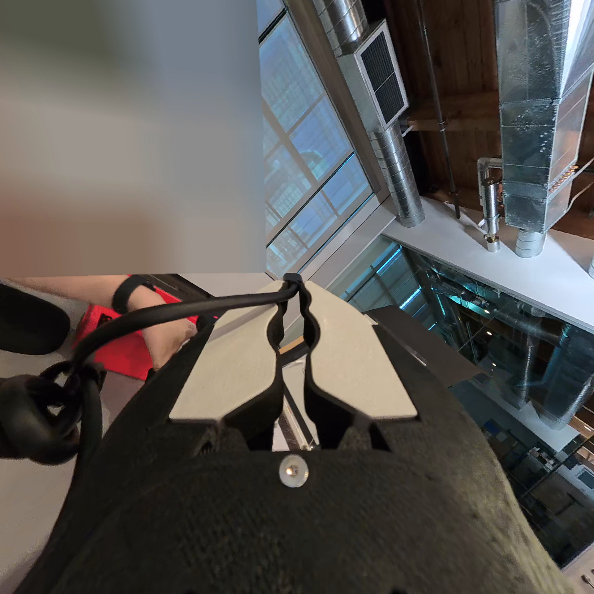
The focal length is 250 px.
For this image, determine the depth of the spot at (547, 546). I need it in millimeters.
2902 millimeters
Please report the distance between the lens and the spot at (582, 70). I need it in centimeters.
130.9 centimeters
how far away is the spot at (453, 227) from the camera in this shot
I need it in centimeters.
314.8 centimeters
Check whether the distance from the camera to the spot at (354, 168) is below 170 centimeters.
no
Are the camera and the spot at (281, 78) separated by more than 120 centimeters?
yes
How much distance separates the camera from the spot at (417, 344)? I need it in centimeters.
63.5 centimeters
